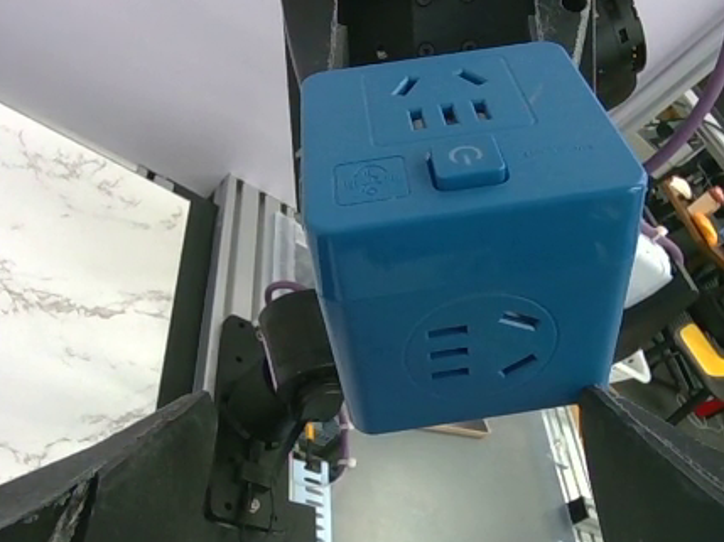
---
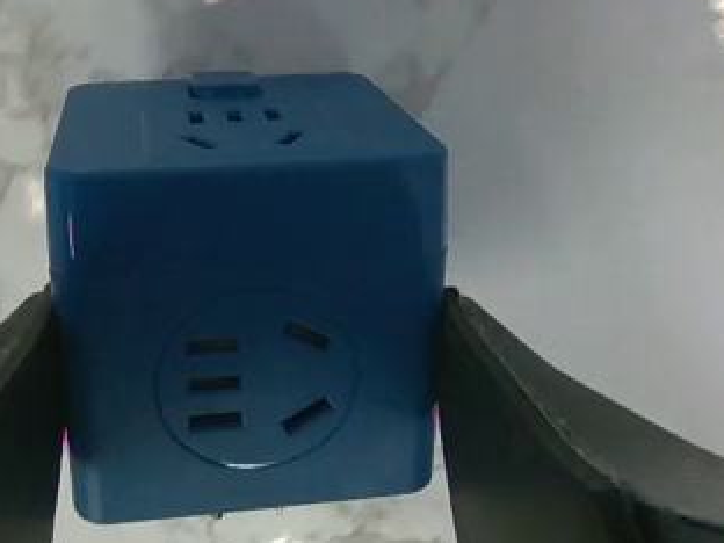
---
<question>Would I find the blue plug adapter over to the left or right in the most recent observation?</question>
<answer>Left</answer>
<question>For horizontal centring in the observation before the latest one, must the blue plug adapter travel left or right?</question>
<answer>Left</answer>
